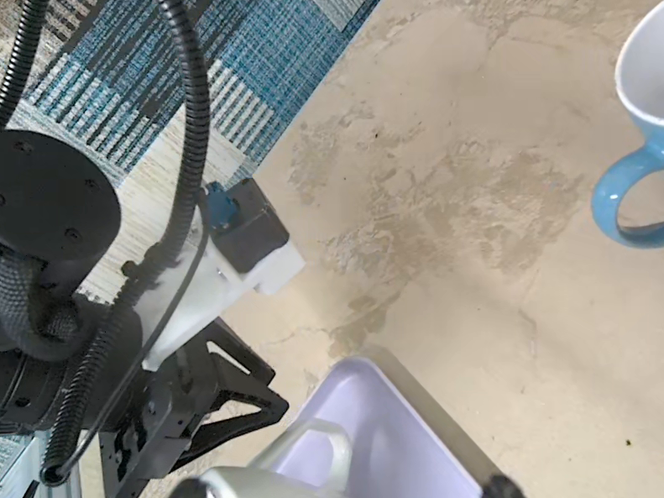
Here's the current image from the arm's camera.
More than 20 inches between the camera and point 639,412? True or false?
False
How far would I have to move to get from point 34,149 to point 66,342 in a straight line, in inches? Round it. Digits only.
3
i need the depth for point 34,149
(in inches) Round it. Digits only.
9
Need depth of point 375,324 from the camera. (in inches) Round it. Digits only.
17
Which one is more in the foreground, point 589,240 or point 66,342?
point 66,342
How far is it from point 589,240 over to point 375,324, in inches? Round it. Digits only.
7
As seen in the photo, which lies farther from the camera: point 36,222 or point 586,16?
point 586,16
